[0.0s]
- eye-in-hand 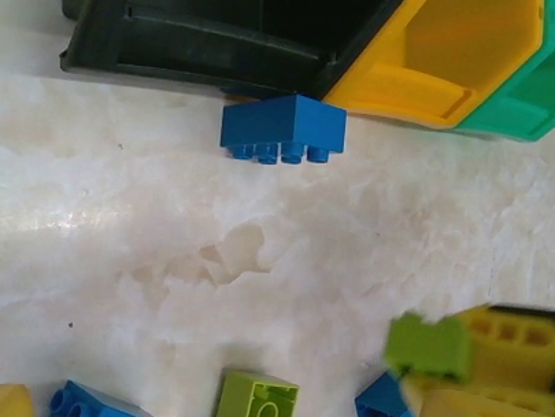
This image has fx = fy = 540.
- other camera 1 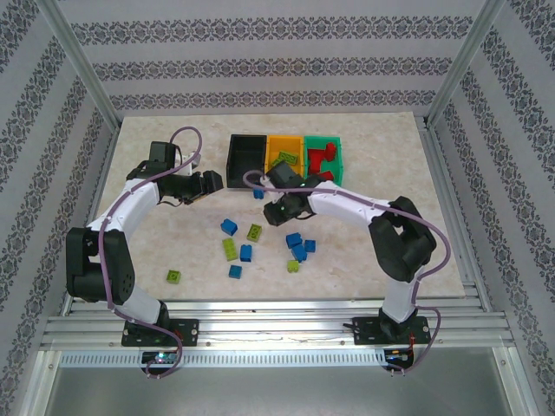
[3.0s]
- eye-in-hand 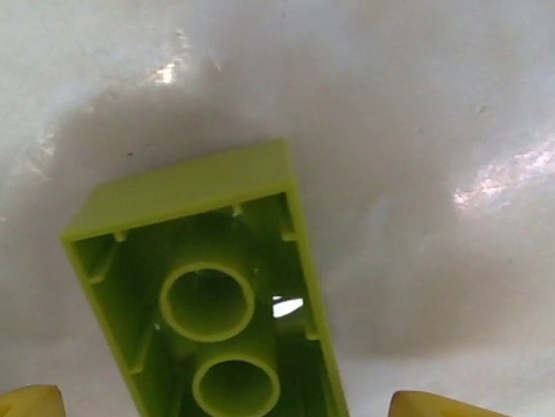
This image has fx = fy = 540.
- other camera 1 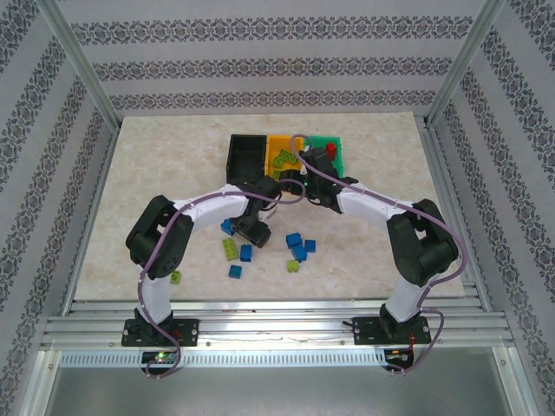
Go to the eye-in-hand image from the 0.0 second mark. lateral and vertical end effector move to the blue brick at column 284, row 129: right 23 mm; up 8 mm
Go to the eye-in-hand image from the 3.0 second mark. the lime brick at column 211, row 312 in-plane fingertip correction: left 2 mm; up 23 mm
